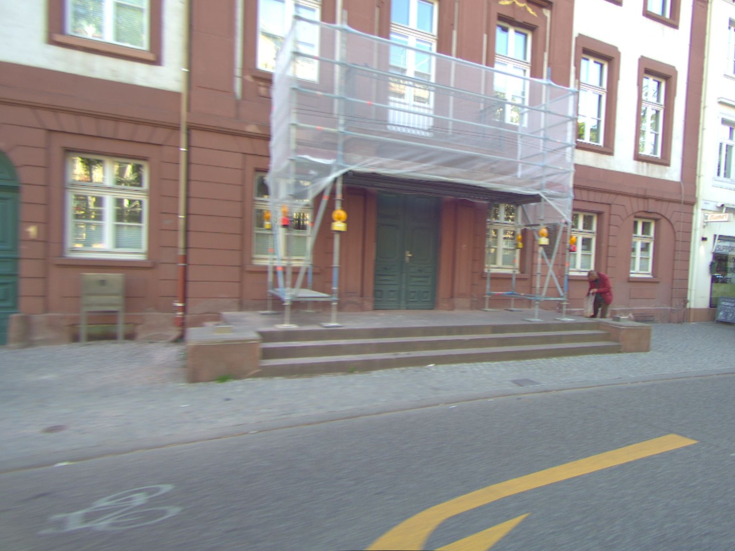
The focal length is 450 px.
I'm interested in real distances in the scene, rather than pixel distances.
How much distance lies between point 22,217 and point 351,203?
207 inches

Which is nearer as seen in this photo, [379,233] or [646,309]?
[379,233]

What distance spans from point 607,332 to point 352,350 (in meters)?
5.48

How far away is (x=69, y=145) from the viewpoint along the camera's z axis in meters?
7.53

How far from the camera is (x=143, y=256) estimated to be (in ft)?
26.3

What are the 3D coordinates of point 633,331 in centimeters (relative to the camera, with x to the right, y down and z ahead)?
(530, 107, 871)

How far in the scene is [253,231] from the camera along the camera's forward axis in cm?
874

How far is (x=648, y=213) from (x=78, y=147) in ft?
46.0

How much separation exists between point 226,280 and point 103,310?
6.52ft

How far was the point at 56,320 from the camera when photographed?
296 inches

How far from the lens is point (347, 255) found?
29.4 feet

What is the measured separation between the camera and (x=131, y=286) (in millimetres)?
7907

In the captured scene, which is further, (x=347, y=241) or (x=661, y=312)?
(x=661, y=312)

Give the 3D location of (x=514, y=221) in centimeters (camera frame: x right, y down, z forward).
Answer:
(340, -120, 1031)

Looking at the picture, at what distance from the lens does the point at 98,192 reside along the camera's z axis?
7904mm

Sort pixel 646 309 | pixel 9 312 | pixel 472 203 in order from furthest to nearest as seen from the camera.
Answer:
1. pixel 646 309
2. pixel 472 203
3. pixel 9 312

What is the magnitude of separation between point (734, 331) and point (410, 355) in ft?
33.6

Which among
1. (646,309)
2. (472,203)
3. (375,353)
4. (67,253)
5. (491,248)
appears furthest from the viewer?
(646,309)

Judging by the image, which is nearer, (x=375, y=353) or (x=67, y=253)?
(x=375, y=353)

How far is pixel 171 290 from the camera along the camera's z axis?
8.10 m

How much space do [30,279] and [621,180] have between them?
1356 centimetres

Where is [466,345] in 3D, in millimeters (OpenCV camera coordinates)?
(1660, 1137, 7491)

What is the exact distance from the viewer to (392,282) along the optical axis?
32.0ft
